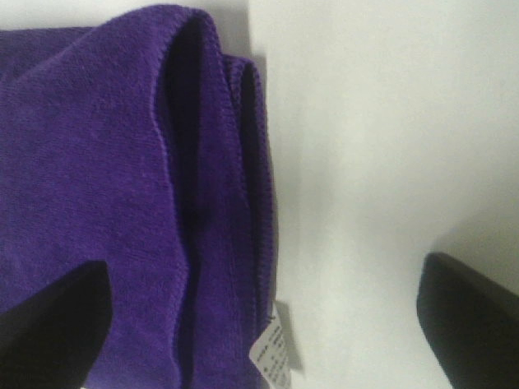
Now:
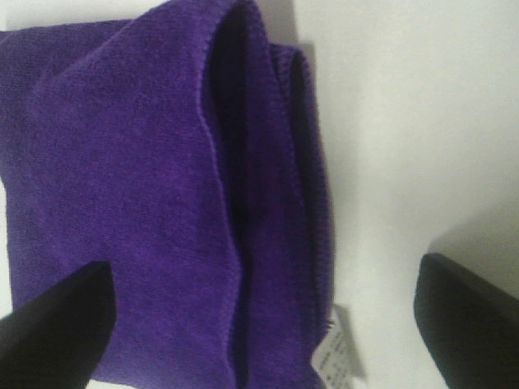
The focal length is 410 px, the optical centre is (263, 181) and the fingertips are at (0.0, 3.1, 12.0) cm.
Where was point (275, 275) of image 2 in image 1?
[221, 273]
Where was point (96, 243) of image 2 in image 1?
[49, 244]
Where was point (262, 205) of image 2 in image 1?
[210, 206]
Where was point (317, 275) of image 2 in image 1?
[260, 274]
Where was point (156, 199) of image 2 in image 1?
[110, 201]
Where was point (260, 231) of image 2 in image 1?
[207, 232]
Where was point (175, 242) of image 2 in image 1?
[126, 243]
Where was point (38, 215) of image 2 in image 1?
out of view
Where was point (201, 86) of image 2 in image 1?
[155, 92]
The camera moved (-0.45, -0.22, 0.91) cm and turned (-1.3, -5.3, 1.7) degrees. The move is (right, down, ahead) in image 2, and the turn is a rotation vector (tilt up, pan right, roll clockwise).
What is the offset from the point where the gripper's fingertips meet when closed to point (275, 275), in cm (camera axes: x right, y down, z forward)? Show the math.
Match in image 1: (221, 273)
Lens distortion: small, but the parallax is too slight for a reliable depth
Estimated depth ≈ 14.0 cm
Right of the camera = (x - centre x) * depth / focal length = (275 - 263) * 14.0 / 410 = 0.4 cm
Down from the camera = (y - centre y) * depth / focal length = (275 - 181) * 14.0 / 410 = 3.2 cm
From the fingertips = (right, down, depth) - fingertips = (0.4, 3.2, 14.0) - (0.0, 3.1, 12.0) = (0.4, 0.1, 2.0) cm
Between the fingers? no
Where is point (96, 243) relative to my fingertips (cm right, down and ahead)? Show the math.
Match in image 1: (49, 244)
Lens distortion: small
Without the rotation = (49, 244) rotated by (1.3, 5.3, -1.7) degrees = (97, 238)
Shift in y = 238 - 243 = -5 px, too small to triangulate
Estimated depth ≈ 18.3 cm
Right of the camera = (x - centre x) * depth / focal length = (96 - 263) * 18.3 / 410 = -7.5 cm
Down from the camera = (y - centre y) * depth / focal length = (243 - 181) * 18.3 / 410 = 2.8 cm
From the fingertips = (right, down, depth) - fingertips = (-7.5, 2.8, 18.3) - (0.0, 3.1, 12.0) = (-7.5, -0.3, 6.3) cm
Between the fingers? no
